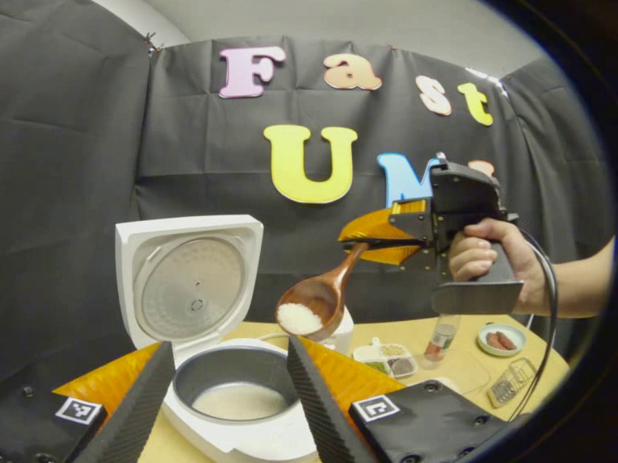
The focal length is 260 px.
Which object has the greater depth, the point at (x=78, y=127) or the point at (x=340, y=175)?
The point at (x=340, y=175)
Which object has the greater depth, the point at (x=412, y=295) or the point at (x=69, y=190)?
The point at (x=412, y=295)
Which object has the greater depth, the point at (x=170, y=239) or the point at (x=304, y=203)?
The point at (x=304, y=203)
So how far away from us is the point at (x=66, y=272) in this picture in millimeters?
Approximately 502 mm
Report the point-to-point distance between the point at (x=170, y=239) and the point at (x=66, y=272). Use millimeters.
Approximately 576 mm
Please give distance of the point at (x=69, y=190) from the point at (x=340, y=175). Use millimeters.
Approximately 960 mm
